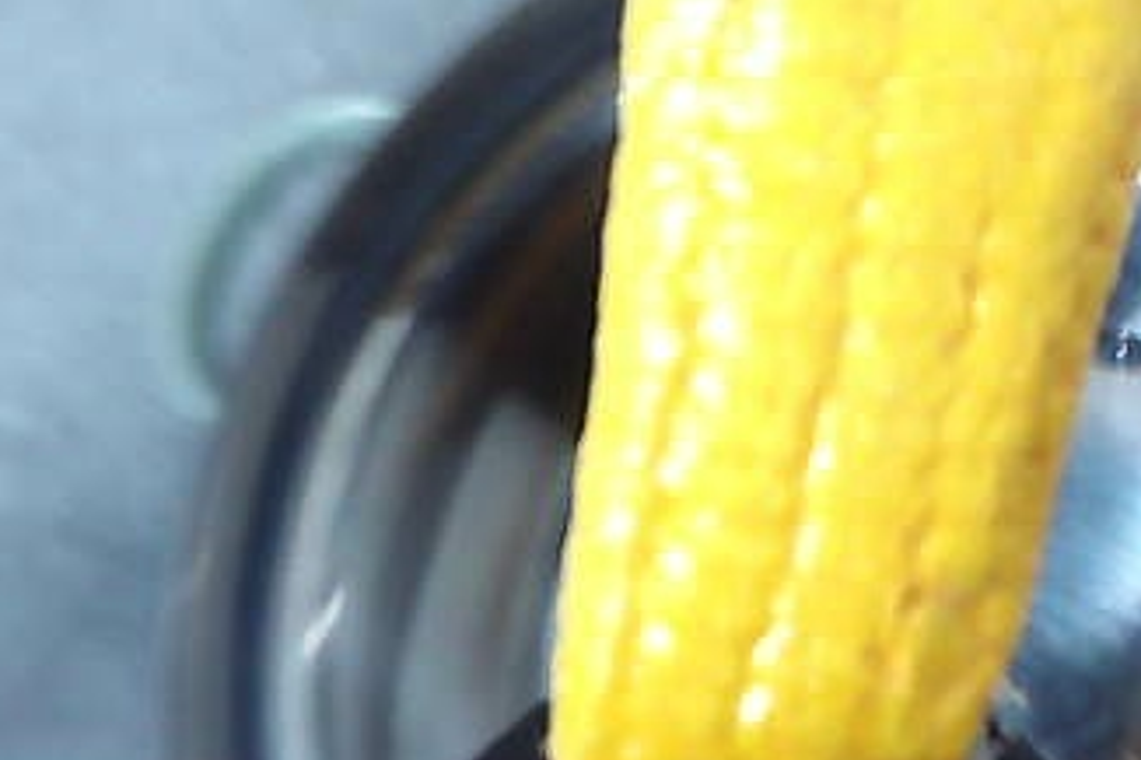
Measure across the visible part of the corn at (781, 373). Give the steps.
Actual size ≈ 3.2 cm
Opposite edges: (597, 354), (1077, 404)
Size in pixels = √((1077 - 597)² + (404 - 354)²) = 483 px
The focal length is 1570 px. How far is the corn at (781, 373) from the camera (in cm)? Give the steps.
Depth = focal length · actual size / size in pixels = 1570 · 3.2 / 483 = 10.4 cm
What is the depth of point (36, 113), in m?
0.481
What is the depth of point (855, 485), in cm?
10.0
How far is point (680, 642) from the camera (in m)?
0.103
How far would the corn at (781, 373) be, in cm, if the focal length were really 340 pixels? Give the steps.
Depth = focal length · actual size / size in pixels = 340 · 3.2 / 483 = 2.3 cm
